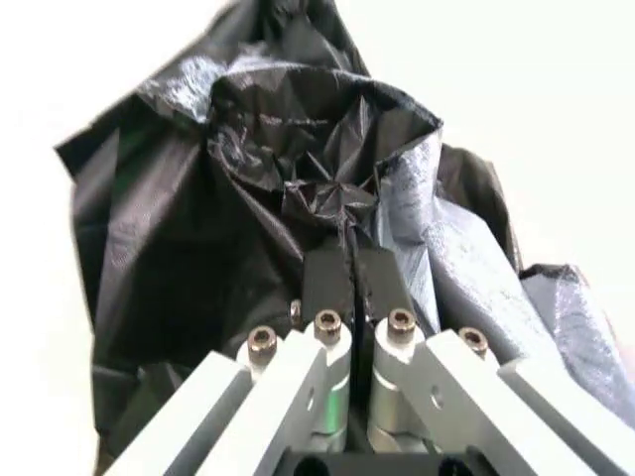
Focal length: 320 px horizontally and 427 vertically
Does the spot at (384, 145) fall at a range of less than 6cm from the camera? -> No.
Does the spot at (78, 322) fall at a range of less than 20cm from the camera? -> No.
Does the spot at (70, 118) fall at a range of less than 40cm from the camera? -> Yes.
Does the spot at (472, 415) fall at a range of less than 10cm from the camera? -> Yes.
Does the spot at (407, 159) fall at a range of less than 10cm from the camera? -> No.
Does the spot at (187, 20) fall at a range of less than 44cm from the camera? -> Yes.
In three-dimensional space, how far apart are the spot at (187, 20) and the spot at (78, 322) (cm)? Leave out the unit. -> 19.9
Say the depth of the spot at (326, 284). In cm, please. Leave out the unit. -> 10.6
